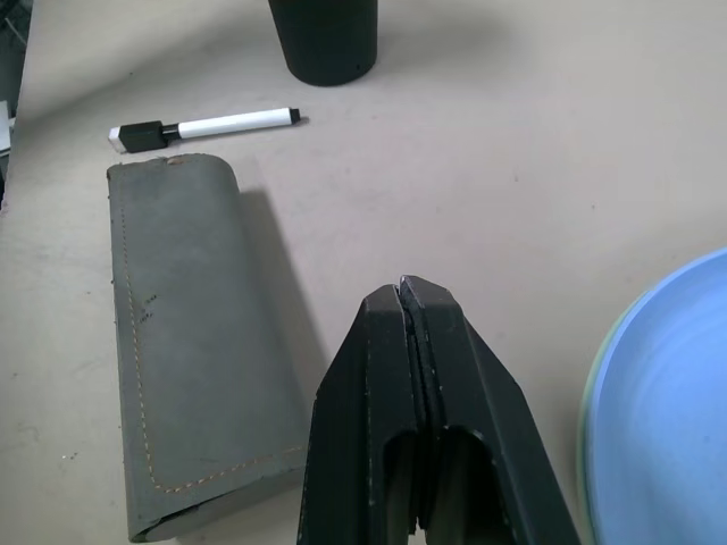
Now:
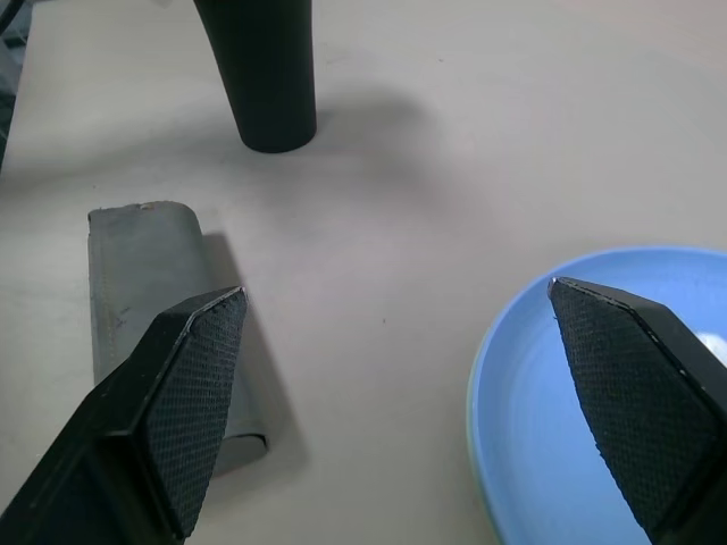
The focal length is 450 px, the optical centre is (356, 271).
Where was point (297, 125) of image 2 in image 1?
[353, 51]
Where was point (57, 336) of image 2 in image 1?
[80, 313]
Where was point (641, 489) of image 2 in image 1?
on the gripper
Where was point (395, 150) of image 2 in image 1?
[475, 85]
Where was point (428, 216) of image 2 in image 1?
[518, 176]
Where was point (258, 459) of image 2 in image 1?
hidden
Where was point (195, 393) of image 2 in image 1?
on the gripper
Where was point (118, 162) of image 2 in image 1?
[144, 97]
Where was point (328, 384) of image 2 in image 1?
hidden
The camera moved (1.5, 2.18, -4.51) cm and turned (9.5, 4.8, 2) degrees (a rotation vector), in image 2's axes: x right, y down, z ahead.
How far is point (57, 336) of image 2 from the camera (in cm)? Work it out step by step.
Same point in image 1: (80, 313)
Lens distortion: small
With the camera's turn undone = (80, 313) rotated by (-9.5, -4.8, -2) degrees = (18, 406)
Shift in y = 406 - 336 = 70 px
Pixels from centre = 406 - 271 = 135 px
Depth = (focal length * move down - pixels from centre * move ahead) / shift = (450 * 2.18 - 135 * (-4.51)) / 70 = (981 - (-608.85)) / 70 = 1589.85 / 70 = 22.7 cm
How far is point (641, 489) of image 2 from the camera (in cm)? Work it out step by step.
Same point in image 1: it moves with the camera, so can't triangulate
Depth by eye ≈ 6.9 cm
